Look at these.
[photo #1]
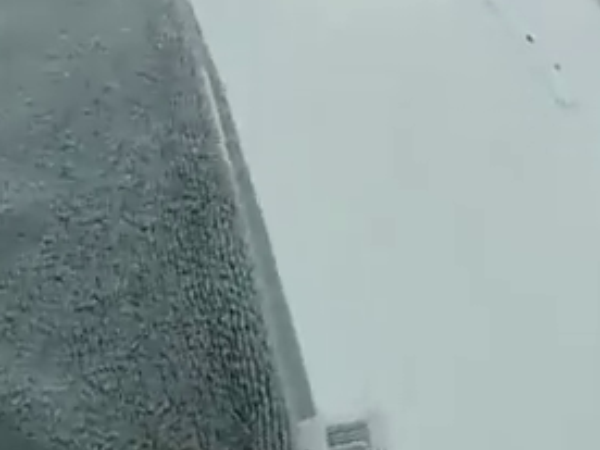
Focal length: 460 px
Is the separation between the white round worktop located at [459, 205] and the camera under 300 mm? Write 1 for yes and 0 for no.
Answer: 1
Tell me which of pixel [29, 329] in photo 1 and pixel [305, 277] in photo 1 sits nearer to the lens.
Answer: pixel [29, 329] in photo 1
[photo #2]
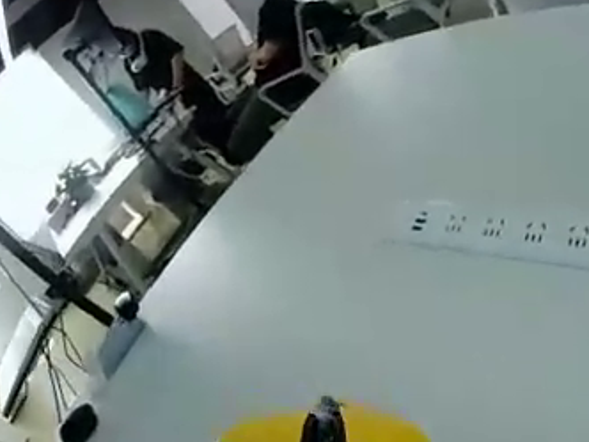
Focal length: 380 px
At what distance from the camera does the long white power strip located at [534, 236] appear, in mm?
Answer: 280
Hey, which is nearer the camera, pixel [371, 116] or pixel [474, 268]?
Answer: pixel [474, 268]
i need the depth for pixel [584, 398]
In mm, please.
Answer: 169
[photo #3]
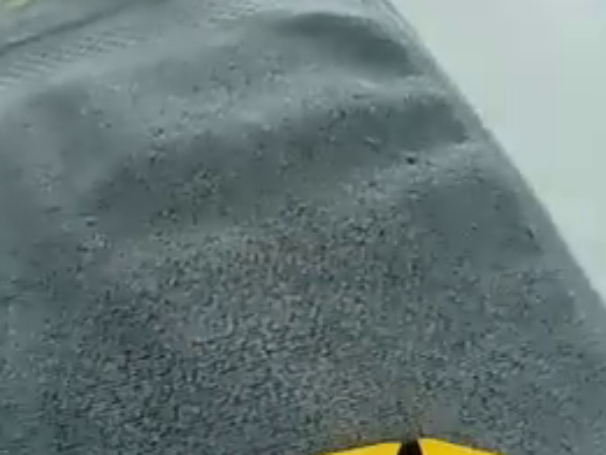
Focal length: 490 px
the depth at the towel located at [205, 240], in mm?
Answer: 151
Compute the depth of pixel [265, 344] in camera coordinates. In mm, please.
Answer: 134
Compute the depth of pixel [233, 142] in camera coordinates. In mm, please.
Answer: 171
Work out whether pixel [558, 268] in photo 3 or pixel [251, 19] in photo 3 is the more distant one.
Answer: pixel [251, 19] in photo 3
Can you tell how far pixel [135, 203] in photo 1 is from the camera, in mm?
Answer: 136
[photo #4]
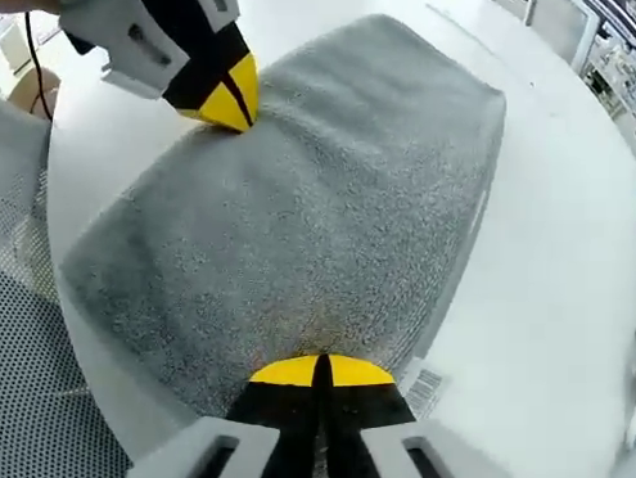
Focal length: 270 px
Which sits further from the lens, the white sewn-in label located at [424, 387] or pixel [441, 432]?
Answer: white sewn-in label located at [424, 387]
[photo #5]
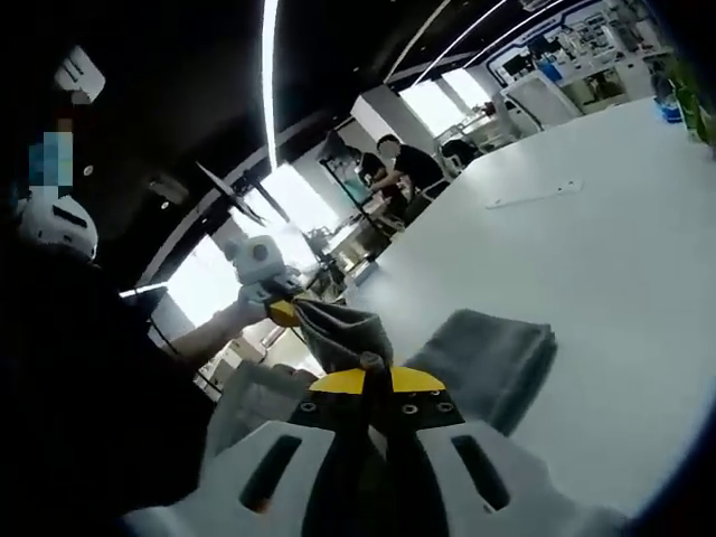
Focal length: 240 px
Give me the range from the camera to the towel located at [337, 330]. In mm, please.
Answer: 132
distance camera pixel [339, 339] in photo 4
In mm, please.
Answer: 121
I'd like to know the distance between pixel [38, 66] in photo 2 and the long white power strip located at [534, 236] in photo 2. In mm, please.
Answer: 4848
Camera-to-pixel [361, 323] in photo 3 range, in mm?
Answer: 137
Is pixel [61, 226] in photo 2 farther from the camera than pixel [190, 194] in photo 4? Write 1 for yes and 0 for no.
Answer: 1
